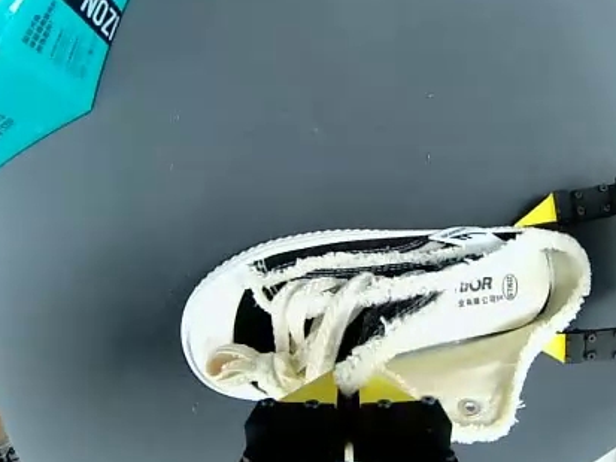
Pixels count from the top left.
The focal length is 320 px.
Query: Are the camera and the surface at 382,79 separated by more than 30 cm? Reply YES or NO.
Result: NO
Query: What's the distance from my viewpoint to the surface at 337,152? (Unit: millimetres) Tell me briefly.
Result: The camera sees the surface at 337,152 at a depth of 216 mm.
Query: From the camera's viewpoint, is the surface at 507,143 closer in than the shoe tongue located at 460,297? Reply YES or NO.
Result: NO
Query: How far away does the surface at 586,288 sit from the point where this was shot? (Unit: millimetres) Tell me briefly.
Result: From the viewpoint of this photo, the surface at 586,288 is 135 mm away.
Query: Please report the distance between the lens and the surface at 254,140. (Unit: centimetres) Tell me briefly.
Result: The surface at 254,140 lies at roughly 22.5 cm from the camera.
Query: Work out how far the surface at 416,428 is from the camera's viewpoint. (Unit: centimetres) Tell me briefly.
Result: Seen from the camera, the surface at 416,428 lies at a depth of 6.8 cm.
